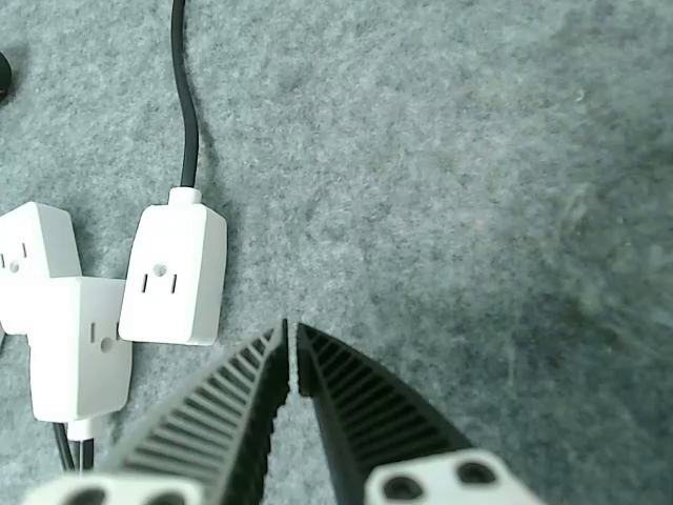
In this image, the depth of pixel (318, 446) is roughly 154 mm.
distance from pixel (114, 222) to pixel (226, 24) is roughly 100 mm
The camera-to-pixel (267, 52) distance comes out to 199 mm.
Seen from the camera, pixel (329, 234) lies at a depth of 170 mm.
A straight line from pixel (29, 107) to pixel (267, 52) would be 138 mm long.
